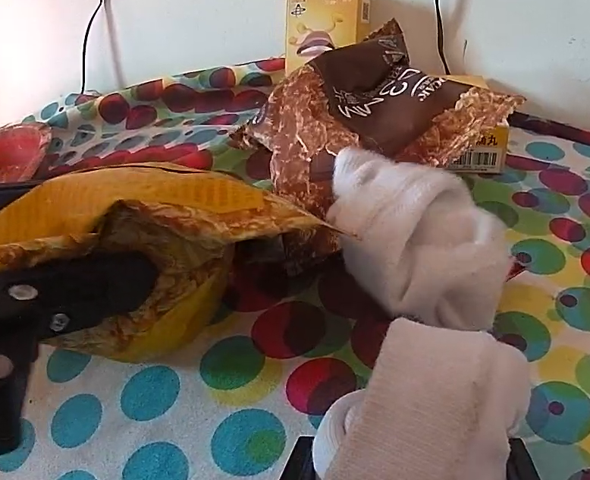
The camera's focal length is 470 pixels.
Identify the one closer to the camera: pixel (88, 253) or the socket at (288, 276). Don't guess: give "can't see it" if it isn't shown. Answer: can't see it
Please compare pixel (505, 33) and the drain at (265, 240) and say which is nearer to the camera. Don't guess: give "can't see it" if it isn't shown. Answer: can't see it
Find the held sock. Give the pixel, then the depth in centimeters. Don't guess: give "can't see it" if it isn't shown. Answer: (419, 454), 8.1 centimeters
